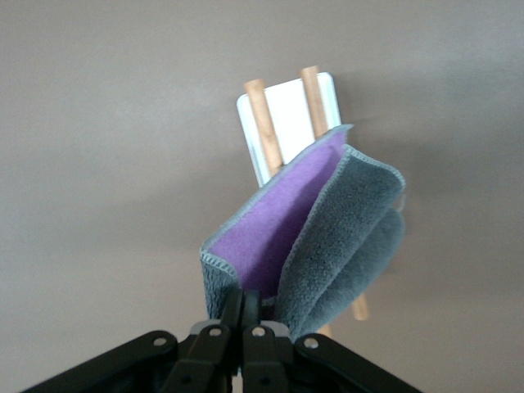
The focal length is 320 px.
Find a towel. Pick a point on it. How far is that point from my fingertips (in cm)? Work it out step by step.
Where the fingertips would meet: pixel (244, 320), depth ≈ 16.4 cm
Towel: pixel (295, 237), depth ≈ 17.9 cm
Forward = object depth − fingertip depth = 17.9 − 16.4 = 1.5 cm
Right of the fingertips ≈ 2.8 cm
Down from the fingertips ≈ -4.1 cm
Straight-line distance = √(forward² + right² + down²) = √(1.5² + 2.8² + (-4.1)²) = 5.2 cm
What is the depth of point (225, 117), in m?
0.366
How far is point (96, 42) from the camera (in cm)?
35.5
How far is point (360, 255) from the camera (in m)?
0.184
